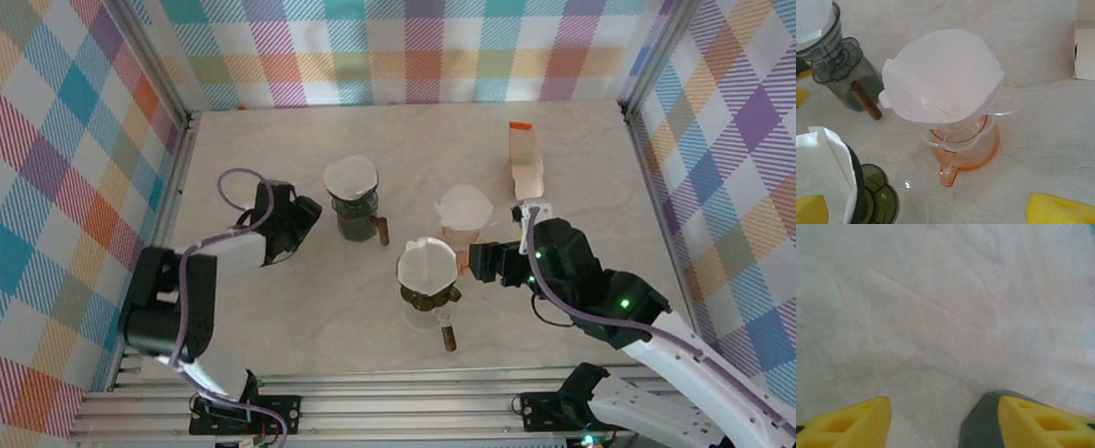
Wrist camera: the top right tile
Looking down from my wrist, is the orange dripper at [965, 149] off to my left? No
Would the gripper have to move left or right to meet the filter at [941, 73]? right
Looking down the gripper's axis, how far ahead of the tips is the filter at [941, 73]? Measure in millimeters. 156
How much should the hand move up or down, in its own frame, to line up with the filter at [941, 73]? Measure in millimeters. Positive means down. -15
